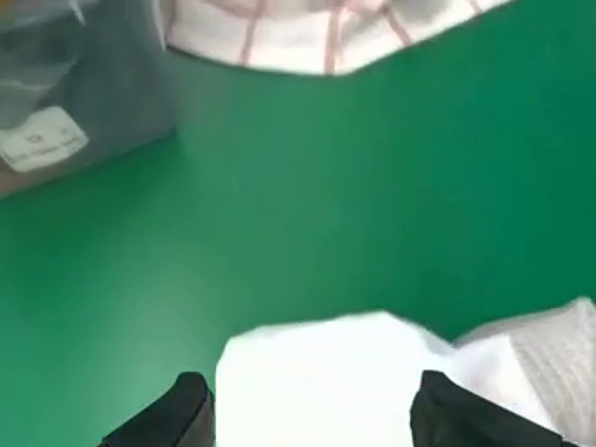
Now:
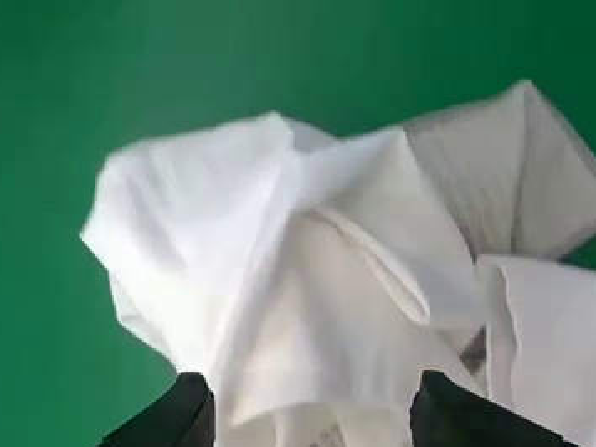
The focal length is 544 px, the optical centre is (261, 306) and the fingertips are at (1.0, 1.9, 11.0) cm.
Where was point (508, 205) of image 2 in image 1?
[587, 401]
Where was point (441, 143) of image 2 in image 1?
[522, 344]
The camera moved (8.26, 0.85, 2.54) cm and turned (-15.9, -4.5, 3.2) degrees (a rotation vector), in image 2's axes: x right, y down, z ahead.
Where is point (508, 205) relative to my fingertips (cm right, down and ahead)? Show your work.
In image 1: (587, 401)
Lens distortion: small
Without the rotation = (587, 401) rotated by (15.9, 4.5, -3.2) degrees = (647, 229)
Disparity in x = 647 - 508 = 139 px
Pixels from centre = 647 - 261 = 386 px
Depth = (focal length · move right - pixels from centre · move ahead) / disparity = (544 · 8.26 - 386 · 2.54) / 139 = (4493.44 - 980.44) / 139 = 3513 / 139 = 25.3 cm
Right of the camera ≈ 11.6 cm
Down from the camera ≈ -4.8 cm
Offset = (right, down, depth) - fingertips = (11.6, -4.8, 25.3) - (1.0, 1.9, 11.0) = (10.6, -6.7, 14.3) cm
Between the fingers? no
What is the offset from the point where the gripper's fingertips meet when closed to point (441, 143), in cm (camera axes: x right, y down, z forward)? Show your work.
In image 1: (522, 344)
Lens distortion: small
Without the rotation = (522, 344) rotated by (15.9, 4.5, -3.2) degrees = (581, 173)
Disparity in x = 581 - 441 = 140 px
Pixels from centre = 581 - 261 = 320 px
Depth = (focal length · move right - pixels from centre · move ahead) / disparity = (544 · 8.26 - 320 · 2.54) / 140 = (4493.44 - 812.8) / 140 = 3680.64 / 140 = 26.3 cm
Right of the camera ≈ 8.8 cm
Down from the camera ≈ -8.0 cm
Offset = (right, down, depth) - fingertips = (8.8, -8.0, 26.3) - (1.0, 1.9, 11.0) = (7.8, -9.9, 15.3) cm
Between the fingers? no
